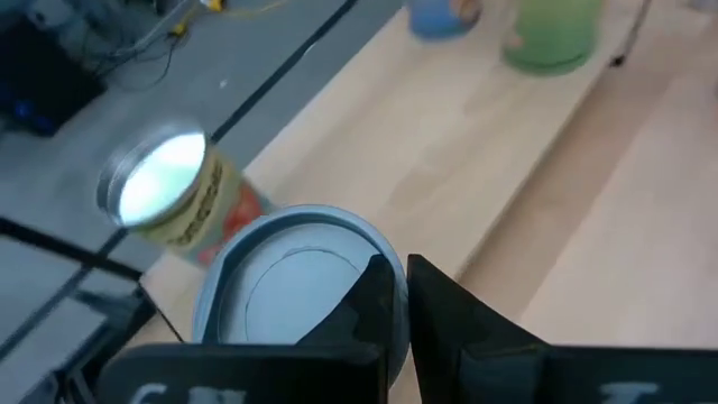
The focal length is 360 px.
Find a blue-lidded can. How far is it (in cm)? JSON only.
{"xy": [442, 18], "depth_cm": 30.4}
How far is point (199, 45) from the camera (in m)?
2.18
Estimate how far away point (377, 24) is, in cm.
183.2
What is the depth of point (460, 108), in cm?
28.2
